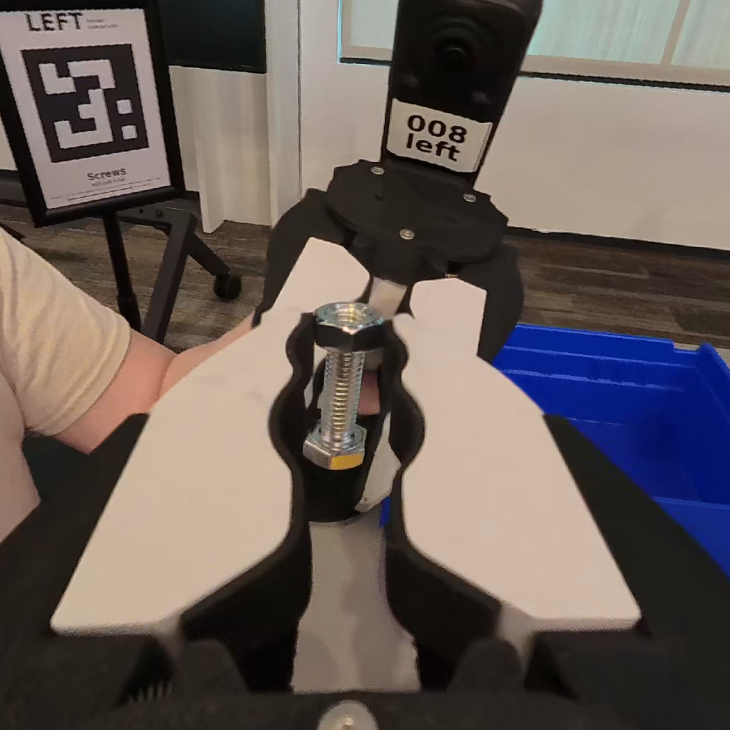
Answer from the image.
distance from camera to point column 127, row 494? About 3.2 in
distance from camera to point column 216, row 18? About 49.9 in
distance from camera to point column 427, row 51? About 7.3 in
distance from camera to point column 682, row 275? About 104.1 in
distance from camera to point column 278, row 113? About 96.4 in
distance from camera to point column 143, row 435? About 3.6 in
